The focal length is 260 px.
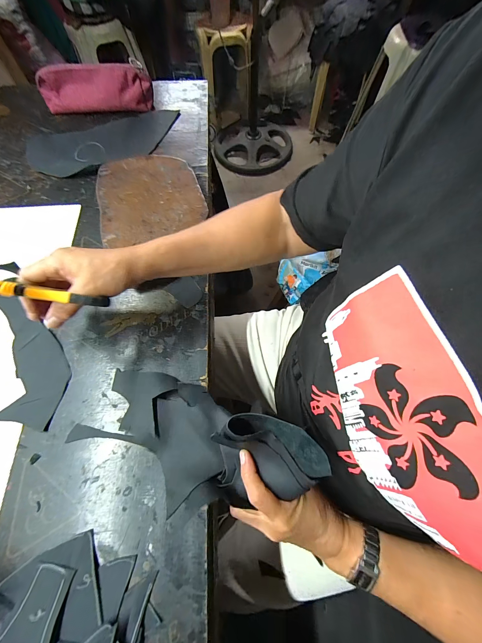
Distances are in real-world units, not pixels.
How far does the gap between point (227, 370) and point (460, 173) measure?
1.246 ft

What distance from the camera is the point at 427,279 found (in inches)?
6.78

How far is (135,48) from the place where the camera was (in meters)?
1.402

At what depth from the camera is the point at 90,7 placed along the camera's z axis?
121.4 centimetres

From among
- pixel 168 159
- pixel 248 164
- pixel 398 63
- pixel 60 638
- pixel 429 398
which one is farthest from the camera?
pixel 248 164

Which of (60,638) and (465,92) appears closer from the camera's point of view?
(465,92)

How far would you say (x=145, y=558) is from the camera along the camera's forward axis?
0.269 m

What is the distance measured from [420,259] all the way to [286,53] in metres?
1.982

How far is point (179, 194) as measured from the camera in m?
0.453

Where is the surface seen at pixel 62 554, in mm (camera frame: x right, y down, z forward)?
(-182, 237, 267)

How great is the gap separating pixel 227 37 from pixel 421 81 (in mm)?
1699

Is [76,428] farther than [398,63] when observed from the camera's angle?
No

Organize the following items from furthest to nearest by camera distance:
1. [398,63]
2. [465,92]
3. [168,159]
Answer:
[398,63], [168,159], [465,92]

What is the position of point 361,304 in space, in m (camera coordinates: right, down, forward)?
(0.098, -0.014, 0.213)

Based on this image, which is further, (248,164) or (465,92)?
(248,164)

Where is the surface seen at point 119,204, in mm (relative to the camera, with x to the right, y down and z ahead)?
(-207, -199, 445)

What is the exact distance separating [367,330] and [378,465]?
0.113 m

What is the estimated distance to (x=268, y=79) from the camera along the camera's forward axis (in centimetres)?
155.2

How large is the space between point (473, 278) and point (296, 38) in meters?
1.993

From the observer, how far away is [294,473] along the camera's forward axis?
0.269 meters

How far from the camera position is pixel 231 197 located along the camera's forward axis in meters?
1.539

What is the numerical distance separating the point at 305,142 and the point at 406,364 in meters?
1.773

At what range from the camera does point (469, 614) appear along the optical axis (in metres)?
0.239
